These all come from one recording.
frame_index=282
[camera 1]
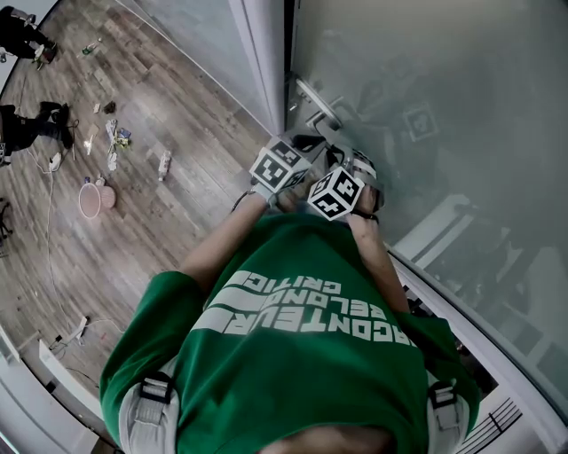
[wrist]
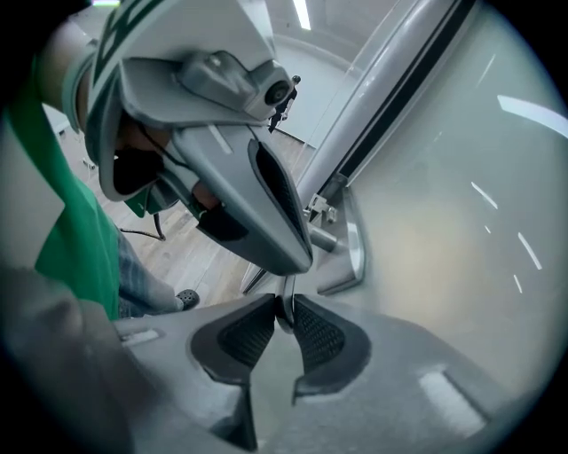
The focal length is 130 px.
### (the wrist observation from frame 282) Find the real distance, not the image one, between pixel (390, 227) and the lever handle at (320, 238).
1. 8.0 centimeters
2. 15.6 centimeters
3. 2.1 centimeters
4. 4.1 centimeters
1.

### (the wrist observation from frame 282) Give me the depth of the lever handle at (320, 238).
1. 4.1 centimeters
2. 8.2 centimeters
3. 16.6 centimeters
3.

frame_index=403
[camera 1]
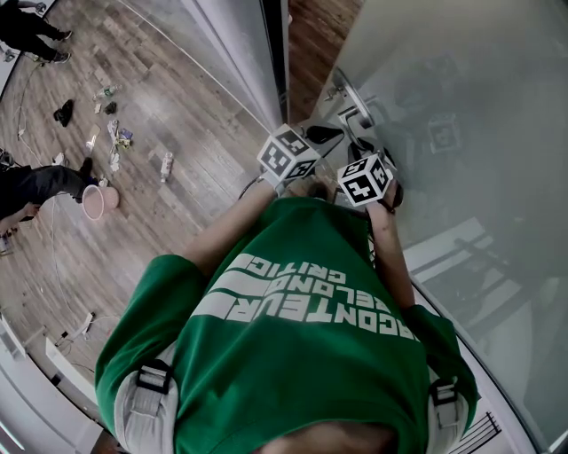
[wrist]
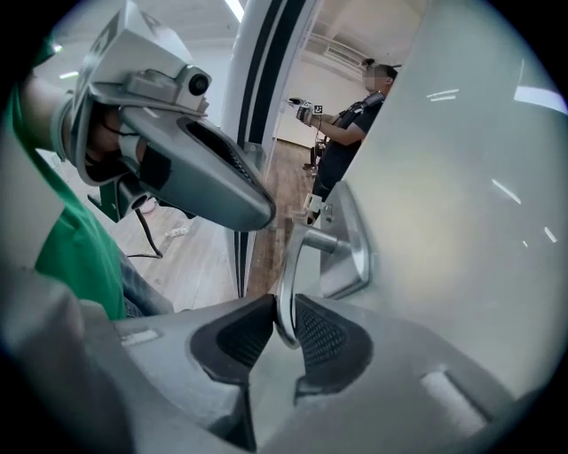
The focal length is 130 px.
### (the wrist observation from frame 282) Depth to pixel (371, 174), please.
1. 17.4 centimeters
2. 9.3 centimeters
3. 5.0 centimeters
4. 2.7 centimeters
1.

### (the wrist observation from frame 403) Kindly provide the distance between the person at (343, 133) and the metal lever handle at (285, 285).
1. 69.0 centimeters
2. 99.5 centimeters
2.

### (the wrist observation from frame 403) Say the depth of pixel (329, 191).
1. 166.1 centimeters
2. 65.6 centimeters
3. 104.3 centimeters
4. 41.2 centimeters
3.

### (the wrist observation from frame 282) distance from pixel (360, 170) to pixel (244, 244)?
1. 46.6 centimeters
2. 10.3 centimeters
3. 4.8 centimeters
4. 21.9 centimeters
4.

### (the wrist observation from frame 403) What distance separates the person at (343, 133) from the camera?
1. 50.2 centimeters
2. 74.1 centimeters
2.

